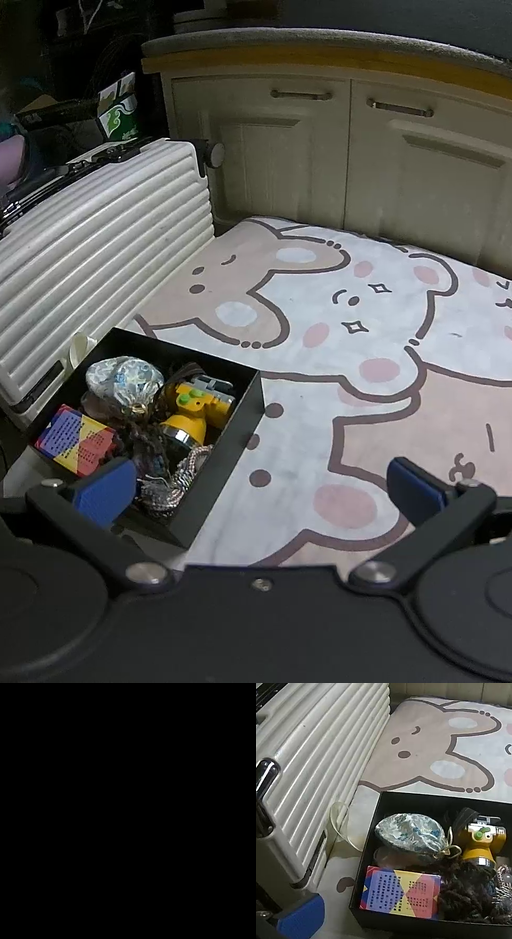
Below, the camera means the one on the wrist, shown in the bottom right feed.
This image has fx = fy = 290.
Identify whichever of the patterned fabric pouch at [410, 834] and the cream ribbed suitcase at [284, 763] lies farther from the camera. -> The patterned fabric pouch is further.
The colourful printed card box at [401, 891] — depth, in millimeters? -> The camera is 328 millimeters from the colourful printed card box at [401, 891].
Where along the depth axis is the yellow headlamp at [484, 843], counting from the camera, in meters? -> The depth is 0.363 meters.
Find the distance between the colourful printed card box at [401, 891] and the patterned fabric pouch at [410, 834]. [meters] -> My estimate is 0.070 meters.
